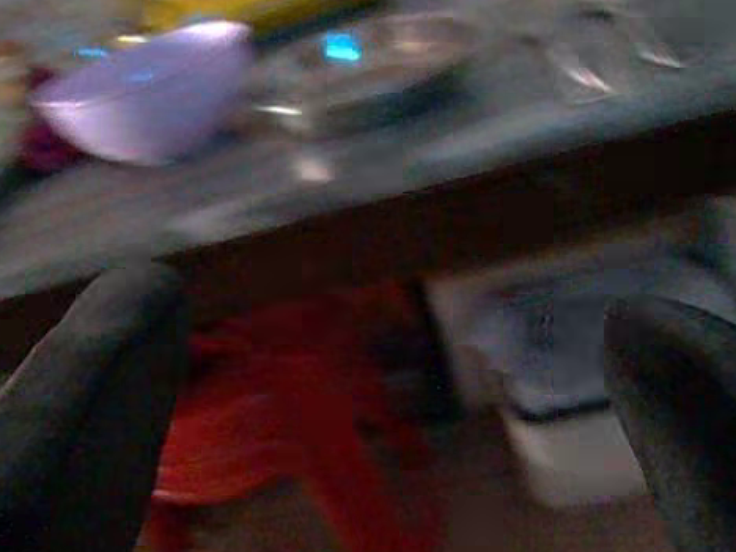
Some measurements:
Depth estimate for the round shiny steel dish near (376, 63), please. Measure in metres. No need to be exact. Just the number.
0.42

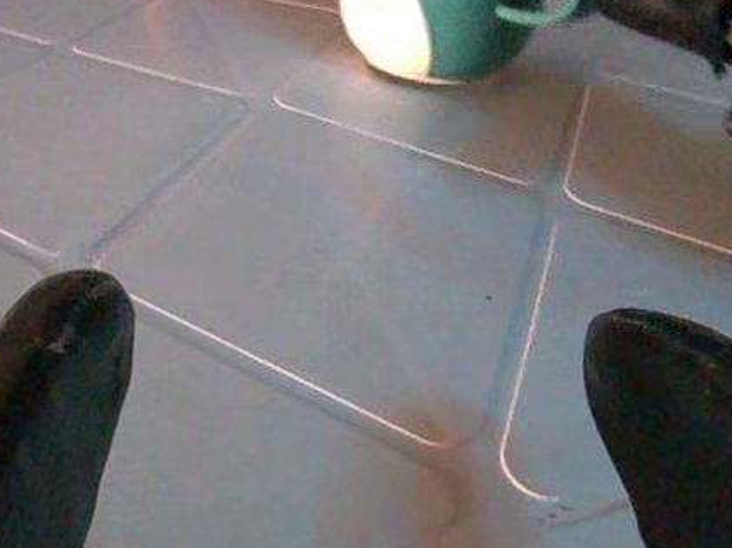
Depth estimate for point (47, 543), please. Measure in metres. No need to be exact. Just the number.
0.07

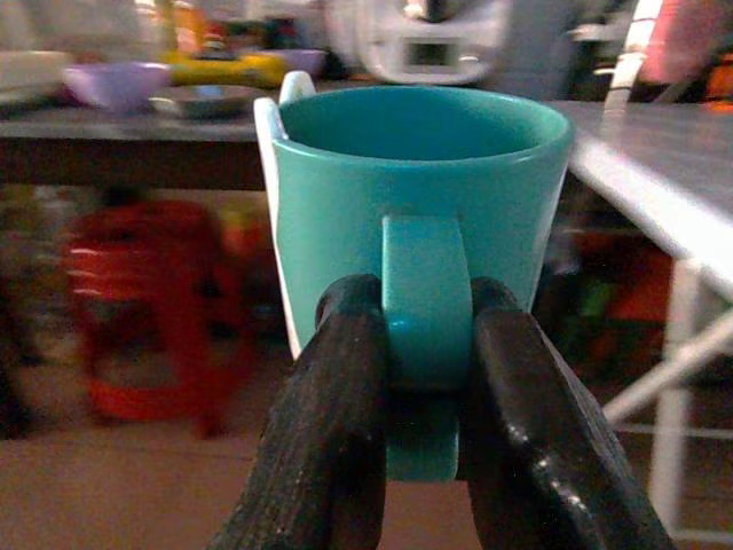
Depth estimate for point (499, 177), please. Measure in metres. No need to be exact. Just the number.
0.09

